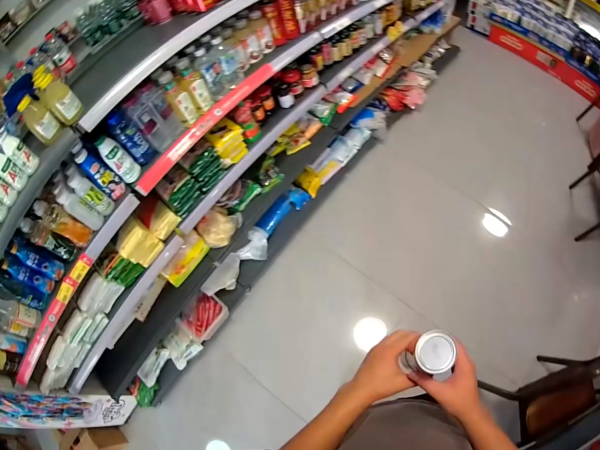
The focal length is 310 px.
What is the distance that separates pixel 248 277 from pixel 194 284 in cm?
32.8

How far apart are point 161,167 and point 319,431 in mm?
830

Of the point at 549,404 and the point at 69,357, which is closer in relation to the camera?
the point at 549,404

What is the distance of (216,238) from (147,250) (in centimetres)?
34.6

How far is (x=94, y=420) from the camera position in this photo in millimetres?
1098

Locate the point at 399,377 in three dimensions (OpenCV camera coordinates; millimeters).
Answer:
(154, 239, 431)

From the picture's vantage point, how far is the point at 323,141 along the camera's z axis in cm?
161.7

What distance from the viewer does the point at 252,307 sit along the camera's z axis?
157.2cm

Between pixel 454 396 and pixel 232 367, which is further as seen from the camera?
pixel 232 367

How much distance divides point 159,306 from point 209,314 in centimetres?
25.5

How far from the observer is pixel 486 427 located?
34.0 centimetres

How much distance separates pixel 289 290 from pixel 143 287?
775mm

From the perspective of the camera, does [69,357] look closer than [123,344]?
Yes

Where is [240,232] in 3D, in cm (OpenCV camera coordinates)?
(-26.2, 3.2, 136.1)

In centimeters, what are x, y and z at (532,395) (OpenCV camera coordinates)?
(85.9, 62.2, 78.6)

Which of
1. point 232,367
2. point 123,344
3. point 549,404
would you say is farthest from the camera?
point 232,367

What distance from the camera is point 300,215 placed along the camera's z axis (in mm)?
1684

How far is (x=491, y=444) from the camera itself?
0.32 metres

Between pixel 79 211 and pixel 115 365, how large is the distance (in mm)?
856

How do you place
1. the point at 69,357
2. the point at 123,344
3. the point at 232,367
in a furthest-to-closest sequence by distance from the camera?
the point at 232,367, the point at 123,344, the point at 69,357

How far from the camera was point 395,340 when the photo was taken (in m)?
0.47

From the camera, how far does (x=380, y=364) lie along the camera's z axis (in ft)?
1.48

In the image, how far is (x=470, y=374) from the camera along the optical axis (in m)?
0.39
